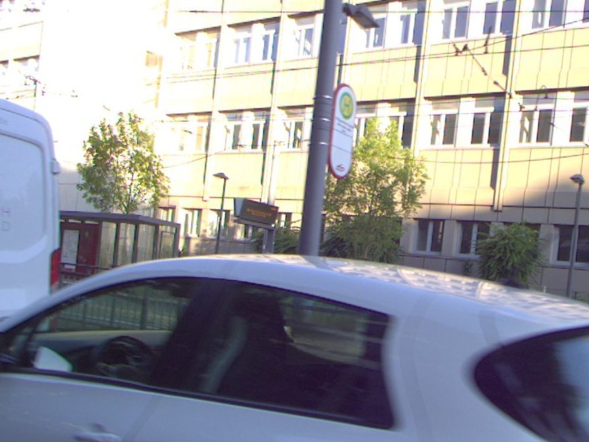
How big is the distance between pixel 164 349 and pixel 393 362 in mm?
892

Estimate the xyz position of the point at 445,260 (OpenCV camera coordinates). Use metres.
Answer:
(6.59, 1.61, 28.99)

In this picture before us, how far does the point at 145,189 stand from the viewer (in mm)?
32542

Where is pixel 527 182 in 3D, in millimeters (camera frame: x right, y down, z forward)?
(9583, -1597, 27182)

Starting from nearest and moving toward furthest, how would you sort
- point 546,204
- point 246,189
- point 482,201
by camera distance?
point 546,204
point 482,201
point 246,189

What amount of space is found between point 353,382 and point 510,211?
26.1 metres

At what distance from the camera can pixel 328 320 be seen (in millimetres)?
2095

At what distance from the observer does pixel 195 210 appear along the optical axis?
132 feet

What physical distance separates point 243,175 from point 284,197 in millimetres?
3531

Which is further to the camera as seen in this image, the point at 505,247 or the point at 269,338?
the point at 505,247

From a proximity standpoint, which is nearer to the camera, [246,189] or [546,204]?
[546,204]

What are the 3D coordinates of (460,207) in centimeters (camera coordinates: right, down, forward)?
(718, -59, 2888)

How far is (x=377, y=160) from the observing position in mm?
23865

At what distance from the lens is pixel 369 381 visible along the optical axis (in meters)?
2.67

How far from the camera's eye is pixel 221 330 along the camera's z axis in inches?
96.7

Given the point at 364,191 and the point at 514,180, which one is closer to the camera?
the point at 364,191

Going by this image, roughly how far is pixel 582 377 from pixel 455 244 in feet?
89.7

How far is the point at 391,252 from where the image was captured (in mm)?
28828

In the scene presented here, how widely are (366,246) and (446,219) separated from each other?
697 centimetres

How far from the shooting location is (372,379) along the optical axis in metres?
2.65

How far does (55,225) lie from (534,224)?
79.0ft

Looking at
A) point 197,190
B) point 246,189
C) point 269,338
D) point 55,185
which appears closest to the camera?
point 269,338

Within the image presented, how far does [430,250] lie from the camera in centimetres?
2989
